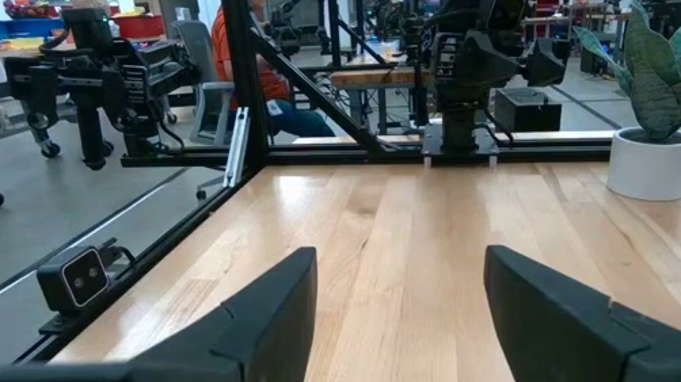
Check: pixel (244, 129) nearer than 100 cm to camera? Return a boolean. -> True
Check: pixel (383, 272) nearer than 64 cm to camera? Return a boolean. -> True
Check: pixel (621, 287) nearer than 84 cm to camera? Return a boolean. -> True
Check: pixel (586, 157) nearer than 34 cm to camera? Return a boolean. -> False
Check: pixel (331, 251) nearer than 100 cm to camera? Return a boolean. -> True
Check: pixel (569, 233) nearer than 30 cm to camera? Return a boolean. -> False
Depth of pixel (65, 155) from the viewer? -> 455.3 cm
